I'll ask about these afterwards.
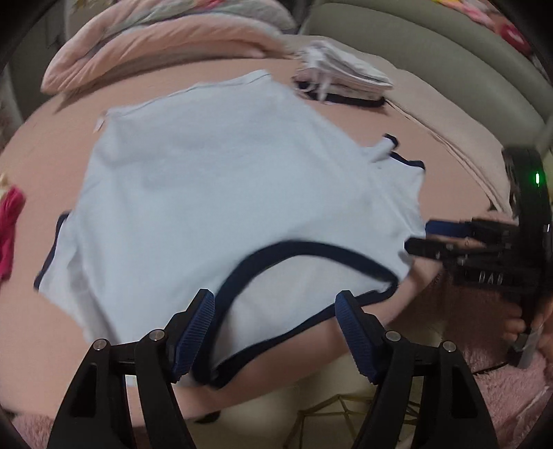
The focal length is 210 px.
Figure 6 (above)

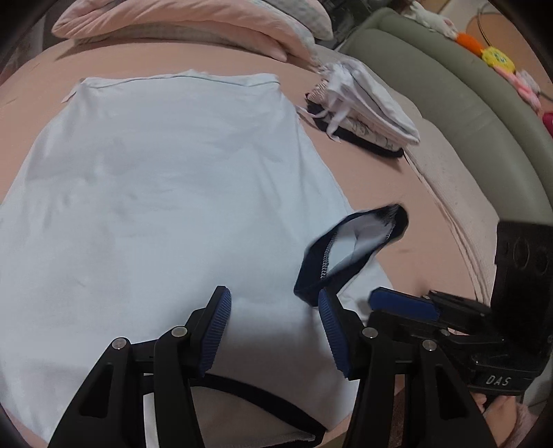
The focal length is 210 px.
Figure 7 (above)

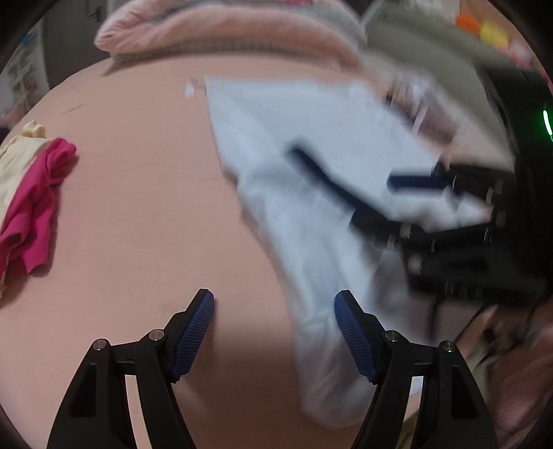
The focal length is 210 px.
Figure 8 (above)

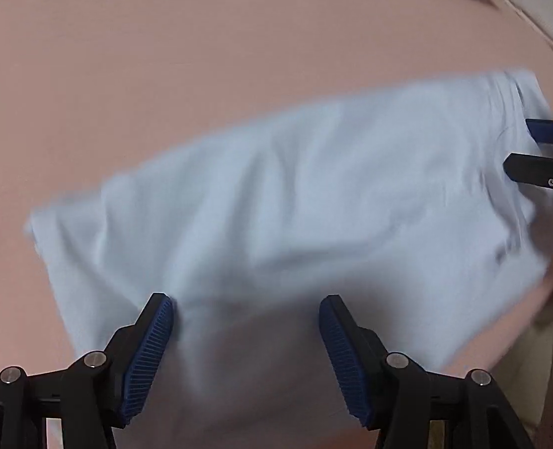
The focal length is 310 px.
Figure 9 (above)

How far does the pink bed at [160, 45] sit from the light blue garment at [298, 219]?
Approximately 7 inches.
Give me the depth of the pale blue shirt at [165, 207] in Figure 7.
Estimated at 6 inches.
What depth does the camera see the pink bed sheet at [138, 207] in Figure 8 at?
Somewhere near 6 inches.
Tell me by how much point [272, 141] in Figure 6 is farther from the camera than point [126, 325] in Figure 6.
It's 5 inches farther away.
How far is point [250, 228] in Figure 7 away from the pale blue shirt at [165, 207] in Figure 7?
About 3 inches apart.
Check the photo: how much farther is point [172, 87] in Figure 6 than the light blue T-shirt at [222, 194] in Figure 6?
Depth difference is 6 inches.
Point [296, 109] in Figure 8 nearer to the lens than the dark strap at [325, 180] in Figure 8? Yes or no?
no
